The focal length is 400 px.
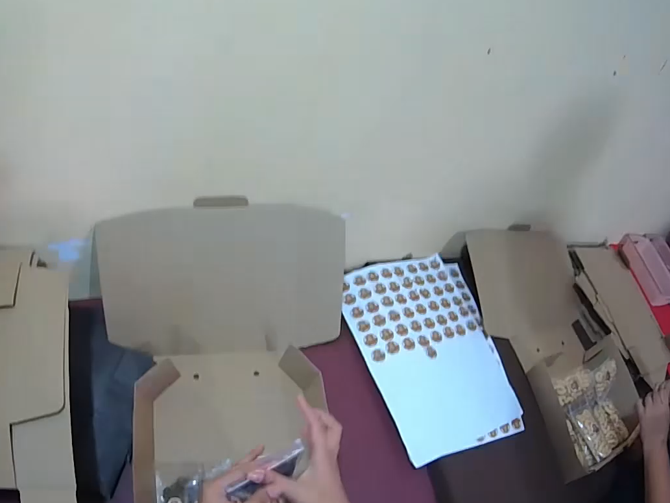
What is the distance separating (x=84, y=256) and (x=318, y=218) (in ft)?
1.617

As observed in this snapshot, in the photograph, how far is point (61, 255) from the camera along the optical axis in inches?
26.57

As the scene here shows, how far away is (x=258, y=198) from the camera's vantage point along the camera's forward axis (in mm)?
753

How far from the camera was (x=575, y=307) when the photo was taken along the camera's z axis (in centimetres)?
108.7

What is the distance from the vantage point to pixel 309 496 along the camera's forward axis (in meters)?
0.379

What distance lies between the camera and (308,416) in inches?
17.04

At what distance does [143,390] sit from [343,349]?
42.2 cm

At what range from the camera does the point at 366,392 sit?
77.9 centimetres

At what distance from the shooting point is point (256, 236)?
0.769 metres

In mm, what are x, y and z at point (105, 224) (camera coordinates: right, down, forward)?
(-437, -59, 674)

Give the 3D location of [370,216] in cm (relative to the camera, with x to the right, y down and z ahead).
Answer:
(8.4, -8.4, 94.1)

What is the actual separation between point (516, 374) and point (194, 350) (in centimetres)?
74.7

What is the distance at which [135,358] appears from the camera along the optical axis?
694 millimetres

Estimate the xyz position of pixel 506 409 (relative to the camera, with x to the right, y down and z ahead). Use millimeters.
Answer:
(403, 347, 797)

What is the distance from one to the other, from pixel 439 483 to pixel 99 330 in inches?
29.64

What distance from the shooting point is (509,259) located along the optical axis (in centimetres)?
103.2

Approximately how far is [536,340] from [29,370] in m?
1.134
